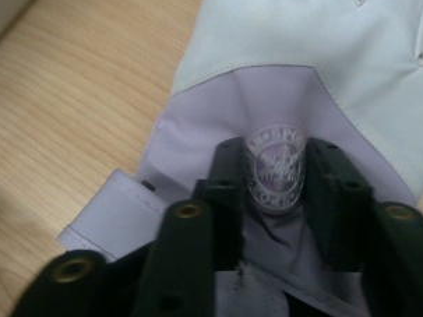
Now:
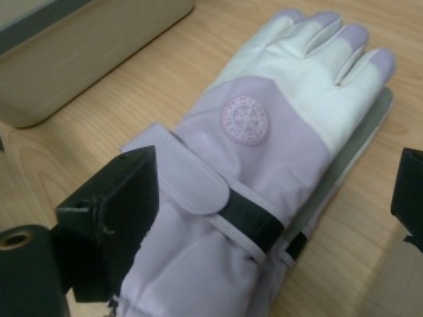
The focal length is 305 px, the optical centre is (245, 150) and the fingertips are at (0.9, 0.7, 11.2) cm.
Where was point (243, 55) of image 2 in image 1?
[231, 6]
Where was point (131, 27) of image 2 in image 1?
out of view
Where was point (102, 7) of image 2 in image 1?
out of view
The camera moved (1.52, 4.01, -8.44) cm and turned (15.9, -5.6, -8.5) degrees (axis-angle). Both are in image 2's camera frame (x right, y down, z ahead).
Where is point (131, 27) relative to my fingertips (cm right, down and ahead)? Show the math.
In image 1: out of view, so can't triangulate
Depth by eye ≈ 30.8 cm
Right of the camera ≈ -11.5 cm
Down from the camera ≈ -12.6 cm
From the fingertips = (right, down, depth) − fingertips = (-11.5, -12.6, 30.8) − (0.9, 0.7, 11.2) = (-12.4, -13.3, 19.6) cm
If I closed now, would that point be between the fingertips? no
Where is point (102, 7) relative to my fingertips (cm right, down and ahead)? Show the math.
In image 1: out of view, so can't triangulate
Depth by eye ≈ 27.2 cm
Right of the camera ≈ -12.9 cm
Down from the camera ≈ -12.9 cm
From the fingertips = (right, down, depth) − fingertips = (-12.9, -12.9, 27.2) − (0.9, 0.7, 11.2) = (-13.8, -13.6, 16.0) cm
If I closed now, would that point be between the fingertips? no
